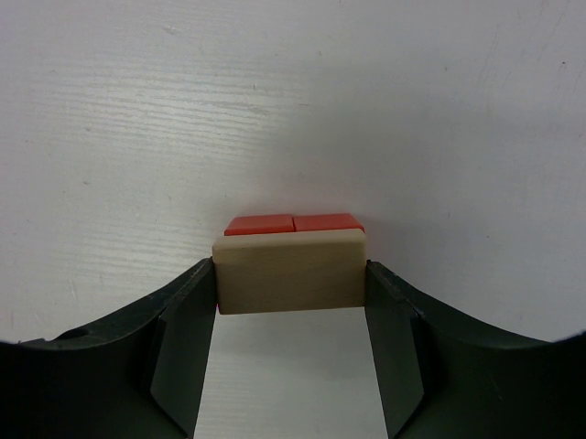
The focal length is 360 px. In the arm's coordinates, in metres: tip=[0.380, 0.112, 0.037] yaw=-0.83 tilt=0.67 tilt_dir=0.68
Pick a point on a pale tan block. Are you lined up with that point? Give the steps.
Pale tan block: pixel (289, 271)
Where the gripper would land if it went straight down: (289, 268)
Error right in the image ~ 0.000 m
Error up in the image ~ 0.001 m
Image right, in the arm's axes = (cos(yaw), sin(yaw)) = (cos(-0.83), sin(-0.83)) = (0.675, -0.738)
Image up, in the arm's axes = (-sin(yaw), cos(yaw)) = (0.738, 0.675)
Move = error right * image right + error up * image up = 0.000 * (0.675, -0.738) + 0.001 * (0.738, 0.675) = (0.001, 0.001) m
New position = tip + move = (0.380, 0.112) + (0.001, 0.001) = (0.381, 0.113) m
Distance to move = sqrt(0.001**2 + 0.001**2) = 0.001 m
Lined up (within 0.02 m)? 0.001 < 0.02, so yes
